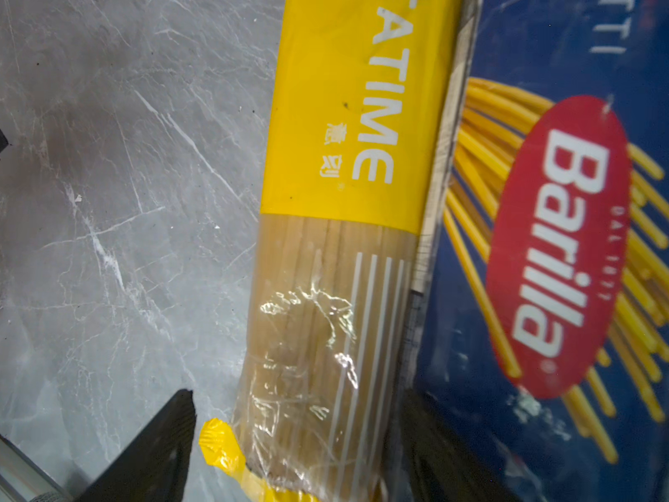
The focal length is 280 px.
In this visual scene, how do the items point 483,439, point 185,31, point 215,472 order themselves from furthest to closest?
point 185,31, point 215,472, point 483,439

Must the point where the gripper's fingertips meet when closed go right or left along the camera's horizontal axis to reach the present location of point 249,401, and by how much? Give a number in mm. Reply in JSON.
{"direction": "left", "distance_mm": 24}

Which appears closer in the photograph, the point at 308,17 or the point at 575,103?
the point at 575,103

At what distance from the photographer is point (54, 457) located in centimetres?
19.2

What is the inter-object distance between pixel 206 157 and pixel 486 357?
17.2 cm

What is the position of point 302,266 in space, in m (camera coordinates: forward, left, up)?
(0.117, 0.014, -0.006)

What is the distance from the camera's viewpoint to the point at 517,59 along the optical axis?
0.320ft

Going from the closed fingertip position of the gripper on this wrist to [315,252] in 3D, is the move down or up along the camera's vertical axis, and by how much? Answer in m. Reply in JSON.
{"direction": "up", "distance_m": 0.048}

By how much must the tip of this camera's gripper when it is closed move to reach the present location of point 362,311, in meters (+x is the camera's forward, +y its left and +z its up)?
(0.015, -0.023, 0.027)

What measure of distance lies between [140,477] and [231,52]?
20.1 cm

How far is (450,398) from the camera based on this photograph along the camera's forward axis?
9.4cm

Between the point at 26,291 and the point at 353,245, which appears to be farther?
the point at 26,291

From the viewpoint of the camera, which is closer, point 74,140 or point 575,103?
point 575,103

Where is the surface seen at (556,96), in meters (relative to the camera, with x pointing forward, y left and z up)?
(0.093, -0.066, 0.044)

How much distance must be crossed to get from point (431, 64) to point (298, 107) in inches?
2.22

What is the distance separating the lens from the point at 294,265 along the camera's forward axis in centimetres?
11.8

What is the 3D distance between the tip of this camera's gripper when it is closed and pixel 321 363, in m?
0.019

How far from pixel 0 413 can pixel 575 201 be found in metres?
0.401

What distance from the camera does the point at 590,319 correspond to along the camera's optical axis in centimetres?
8.6

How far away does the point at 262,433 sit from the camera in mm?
115

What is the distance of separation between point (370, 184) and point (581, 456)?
0.095 m

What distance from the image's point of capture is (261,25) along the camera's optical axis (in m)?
0.165

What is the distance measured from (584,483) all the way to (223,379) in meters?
0.150

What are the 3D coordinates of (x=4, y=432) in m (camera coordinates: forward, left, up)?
(0.208, 0.277, -0.144)

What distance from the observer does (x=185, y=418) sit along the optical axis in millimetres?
82

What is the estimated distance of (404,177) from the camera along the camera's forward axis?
0.371 feet

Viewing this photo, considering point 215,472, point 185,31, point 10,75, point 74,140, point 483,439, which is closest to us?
point 483,439
